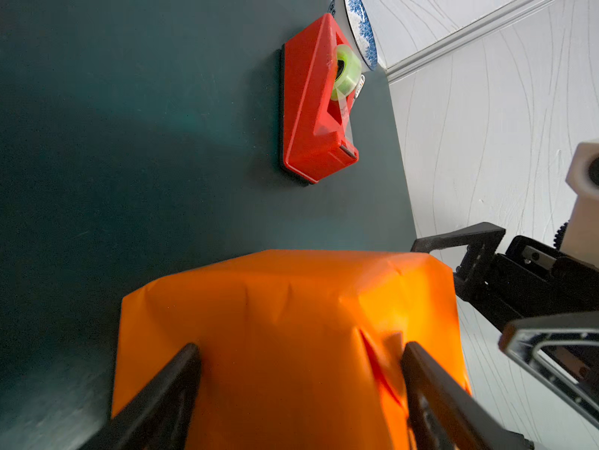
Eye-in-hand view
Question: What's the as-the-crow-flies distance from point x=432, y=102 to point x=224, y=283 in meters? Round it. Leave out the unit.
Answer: 0.77

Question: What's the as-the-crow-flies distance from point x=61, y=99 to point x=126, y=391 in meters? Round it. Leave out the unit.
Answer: 0.14

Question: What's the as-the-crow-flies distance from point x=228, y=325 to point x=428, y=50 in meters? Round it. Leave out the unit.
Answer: 0.82

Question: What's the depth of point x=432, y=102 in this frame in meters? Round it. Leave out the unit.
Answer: 0.68

